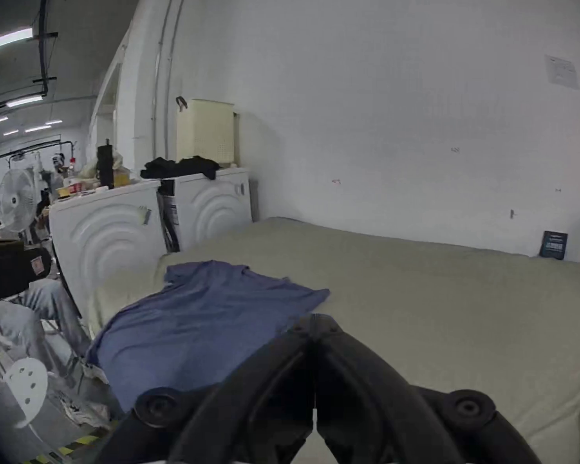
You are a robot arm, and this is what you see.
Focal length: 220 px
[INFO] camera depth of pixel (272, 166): 58.2 in
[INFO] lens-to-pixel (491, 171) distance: 28.0 in
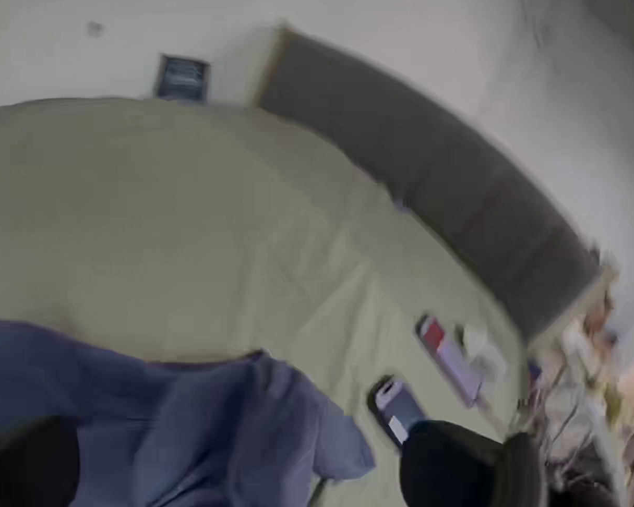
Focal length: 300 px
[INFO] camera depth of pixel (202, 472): 5.5 in
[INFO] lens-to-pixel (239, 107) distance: 31.6 in
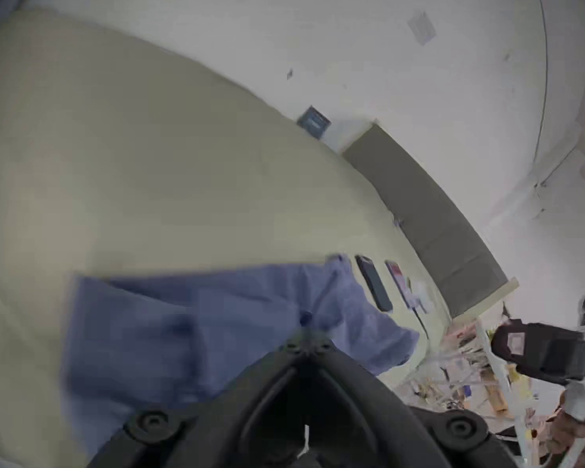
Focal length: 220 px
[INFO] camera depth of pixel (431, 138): 58.7 in
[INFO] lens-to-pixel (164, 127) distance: 12.1 in
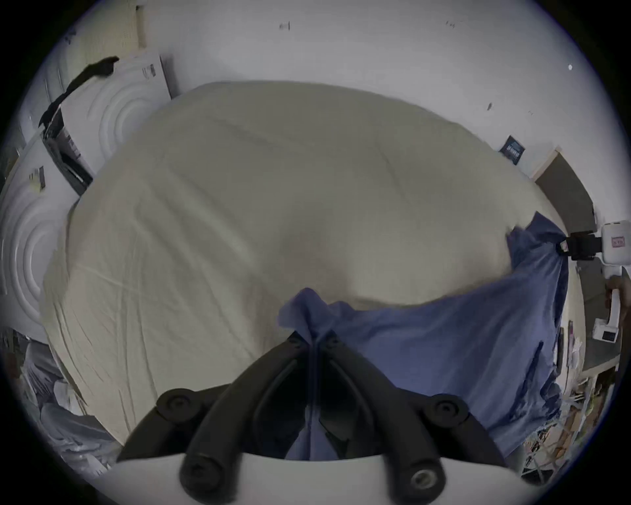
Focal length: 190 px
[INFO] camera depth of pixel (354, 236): 8.6 in
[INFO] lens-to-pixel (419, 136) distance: 14.8 in
